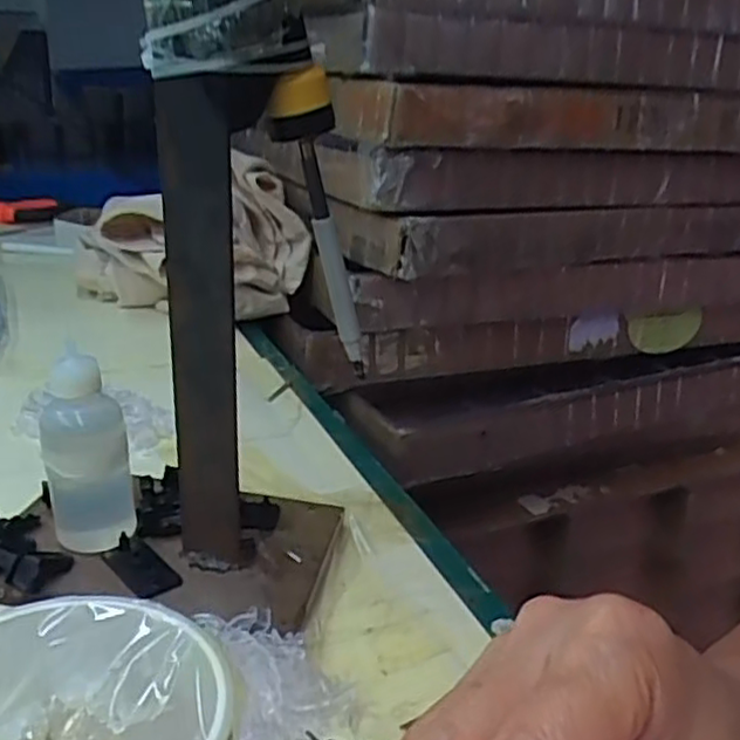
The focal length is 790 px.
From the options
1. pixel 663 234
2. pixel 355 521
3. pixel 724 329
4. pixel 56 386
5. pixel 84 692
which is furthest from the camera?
pixel 724 329

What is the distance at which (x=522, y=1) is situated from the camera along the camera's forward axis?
0.68m

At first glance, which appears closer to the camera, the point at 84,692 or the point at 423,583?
the point at 84,692

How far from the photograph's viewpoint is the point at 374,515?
41.2cm

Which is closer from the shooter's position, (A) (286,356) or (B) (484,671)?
(B) (484,671)

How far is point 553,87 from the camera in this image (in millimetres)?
658

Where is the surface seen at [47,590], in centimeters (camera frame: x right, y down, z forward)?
(-13.4, 9.2, 32.7)

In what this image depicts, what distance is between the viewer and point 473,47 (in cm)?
65.4

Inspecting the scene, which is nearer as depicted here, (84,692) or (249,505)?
(84,692)

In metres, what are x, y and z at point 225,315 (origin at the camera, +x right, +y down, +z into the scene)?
(-0.056, -0.021, 0.307)

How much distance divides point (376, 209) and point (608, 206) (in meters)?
0.23

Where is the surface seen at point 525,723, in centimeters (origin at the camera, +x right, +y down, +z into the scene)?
(3.1, 7.0, 15.7)

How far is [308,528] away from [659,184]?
0.53m

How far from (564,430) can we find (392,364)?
17.0 centimetres

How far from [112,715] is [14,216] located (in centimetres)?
95.2

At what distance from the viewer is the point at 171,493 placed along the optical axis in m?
0.39

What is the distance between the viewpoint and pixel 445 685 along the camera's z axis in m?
0.31

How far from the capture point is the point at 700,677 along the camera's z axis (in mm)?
171

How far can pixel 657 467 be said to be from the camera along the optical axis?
0.85 metres

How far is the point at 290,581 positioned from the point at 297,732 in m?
0.08

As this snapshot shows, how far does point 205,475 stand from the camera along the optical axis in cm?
33.7

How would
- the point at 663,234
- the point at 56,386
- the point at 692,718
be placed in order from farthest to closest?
the point at 663,234 → the point at 56,386 → the point at 692,718

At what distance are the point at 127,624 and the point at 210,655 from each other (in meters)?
0.03
